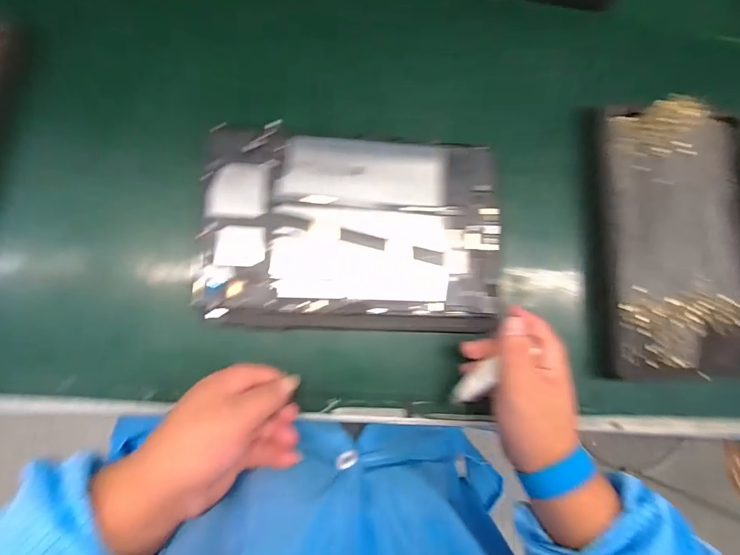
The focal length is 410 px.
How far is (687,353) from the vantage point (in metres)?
0.35

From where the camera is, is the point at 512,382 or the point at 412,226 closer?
the point at 512,382

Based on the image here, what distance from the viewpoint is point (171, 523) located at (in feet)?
0.78

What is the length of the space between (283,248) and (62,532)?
214 mm

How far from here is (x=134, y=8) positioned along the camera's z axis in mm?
363

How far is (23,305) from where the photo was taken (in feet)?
1.02

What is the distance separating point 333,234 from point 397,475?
0.689 ft

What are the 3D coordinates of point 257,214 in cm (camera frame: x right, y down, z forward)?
(-9.0, -5.1, 32.9)

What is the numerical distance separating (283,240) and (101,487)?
0.20 meters

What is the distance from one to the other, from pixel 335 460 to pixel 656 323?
303 millimetres

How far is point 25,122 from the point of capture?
32.0cm

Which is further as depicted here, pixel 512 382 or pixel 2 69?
pixel 2 69

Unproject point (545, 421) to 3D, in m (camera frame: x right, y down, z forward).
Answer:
(0.120, 0.098, 0.276)

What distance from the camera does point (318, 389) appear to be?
0.34m

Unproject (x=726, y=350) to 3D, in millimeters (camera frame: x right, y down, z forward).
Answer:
(324, 66, 366)

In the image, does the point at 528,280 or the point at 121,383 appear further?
the point at 528,280

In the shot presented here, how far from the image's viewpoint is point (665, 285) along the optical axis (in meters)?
0.35

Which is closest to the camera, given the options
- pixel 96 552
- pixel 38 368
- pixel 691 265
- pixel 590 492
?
pixel 96 552

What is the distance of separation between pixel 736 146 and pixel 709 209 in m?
0.08

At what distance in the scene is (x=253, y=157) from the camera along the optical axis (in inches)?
13.14

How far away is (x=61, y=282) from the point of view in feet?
1.04

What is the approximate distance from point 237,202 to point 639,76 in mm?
581

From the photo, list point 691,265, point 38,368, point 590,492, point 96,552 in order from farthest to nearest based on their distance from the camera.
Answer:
point 691,265 → point 38,368 → point 590,492 → point 96,552
